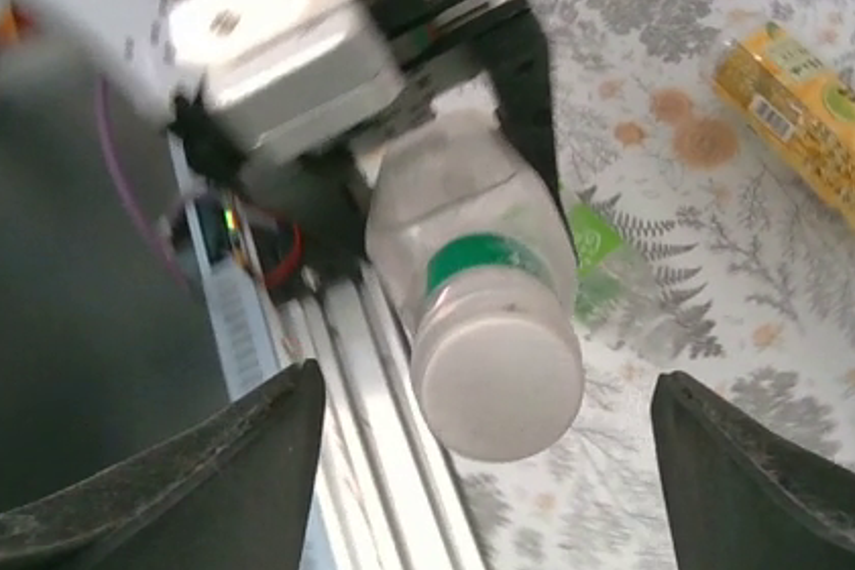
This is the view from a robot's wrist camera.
- A scan reads the image's pixels row by row starting from the bottom. Which does it reach first, the pale whitish cap at <495, 361> or the green label at <467, 253>?
- the pale whitish cap
- If you swept your eyes up from the bottom edge of the picture, which of the green label at <467, 253> or the pale whitish cap at <495, 361> would you come to first?
- the pale whitish cap
